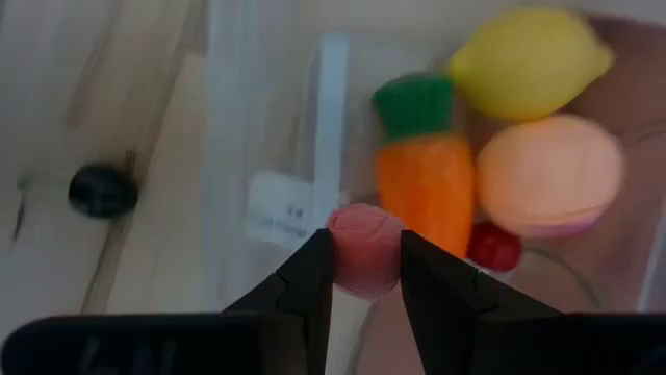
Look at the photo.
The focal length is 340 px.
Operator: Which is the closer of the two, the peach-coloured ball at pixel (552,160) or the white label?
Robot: the peach-coloured ball
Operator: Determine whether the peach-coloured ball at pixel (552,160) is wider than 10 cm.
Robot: no
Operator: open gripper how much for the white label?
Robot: 3.2 cm
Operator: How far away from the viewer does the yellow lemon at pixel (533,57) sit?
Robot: 12.3 cm
